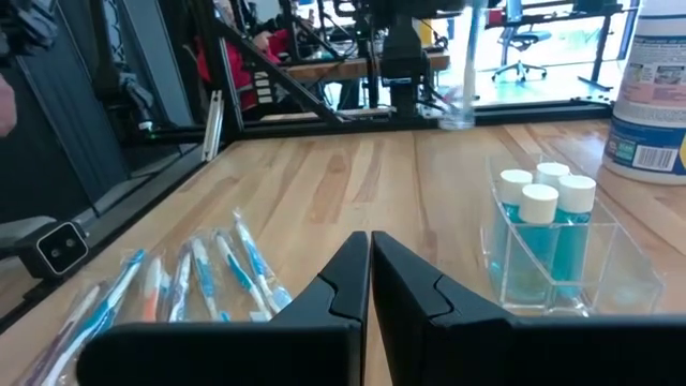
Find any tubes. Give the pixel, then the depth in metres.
<547, 193>, 0.237 m
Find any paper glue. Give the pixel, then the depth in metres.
Not in this picture
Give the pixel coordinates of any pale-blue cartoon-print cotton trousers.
No pale-blue cartoon-print cotton trousers in this image
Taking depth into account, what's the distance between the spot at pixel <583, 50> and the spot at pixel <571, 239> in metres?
4.286 m
